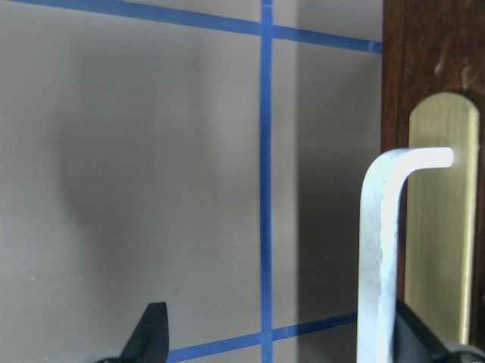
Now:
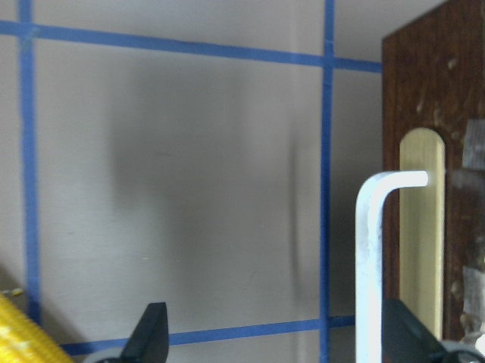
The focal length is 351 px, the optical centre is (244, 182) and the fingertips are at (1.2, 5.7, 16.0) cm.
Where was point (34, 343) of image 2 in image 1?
out of view
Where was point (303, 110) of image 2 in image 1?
[236, 86]
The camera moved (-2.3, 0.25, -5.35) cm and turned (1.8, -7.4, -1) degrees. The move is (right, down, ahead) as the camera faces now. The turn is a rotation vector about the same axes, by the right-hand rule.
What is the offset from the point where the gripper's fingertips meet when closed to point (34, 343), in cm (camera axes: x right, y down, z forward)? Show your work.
In image 1: out of view, so can't triangulate
Depth ≈ 24.0 cm
Right of the camera = (x - centre x) × depth / focal length = (34 - 244) × 24.0 / 351 = -14.4 cm
Down from the camera = (y - centre y) × depth / focal length = (343 - 182) × 24.0 / 351 = 11.0 cm
Offset = (right, down, depth) - fingertips = (-14.4, 11.0, 24.0) - (1.2, 5.7, 16.0) = (-15.6, 5.3, 8.0) cm
Would the fingertips close on that exact spot? no
